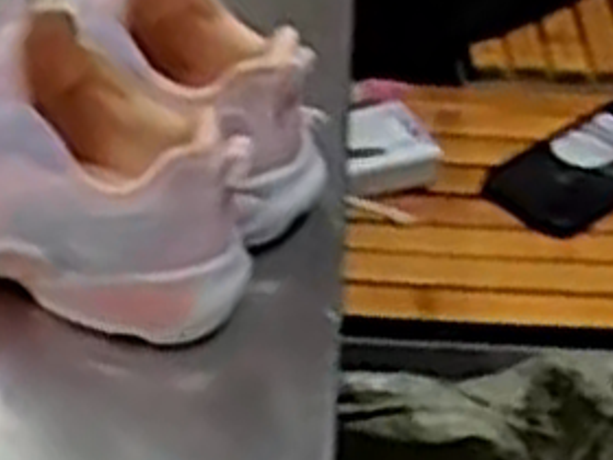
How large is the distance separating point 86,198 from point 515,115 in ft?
1.983

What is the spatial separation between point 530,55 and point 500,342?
14.40 inches

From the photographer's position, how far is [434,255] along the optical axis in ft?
3.443

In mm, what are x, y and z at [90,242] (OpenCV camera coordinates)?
(-86, 5, 630)

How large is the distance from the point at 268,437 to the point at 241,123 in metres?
0.132

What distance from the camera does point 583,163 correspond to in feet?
3.631

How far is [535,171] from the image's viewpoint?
3.627ft

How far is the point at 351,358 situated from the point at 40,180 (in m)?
0.402

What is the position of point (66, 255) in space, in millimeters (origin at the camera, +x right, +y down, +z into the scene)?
(-97, 10, 640)

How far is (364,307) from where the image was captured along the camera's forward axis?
3.349 feet

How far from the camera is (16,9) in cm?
63.3

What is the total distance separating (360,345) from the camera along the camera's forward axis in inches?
39.04

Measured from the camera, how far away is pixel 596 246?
1.046 metres

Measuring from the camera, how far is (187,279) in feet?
2.069

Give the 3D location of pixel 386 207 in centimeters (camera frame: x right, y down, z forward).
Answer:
(5.3, -1.5, 105.9)

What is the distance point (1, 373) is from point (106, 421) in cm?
5.1

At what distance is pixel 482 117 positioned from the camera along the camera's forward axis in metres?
1.158
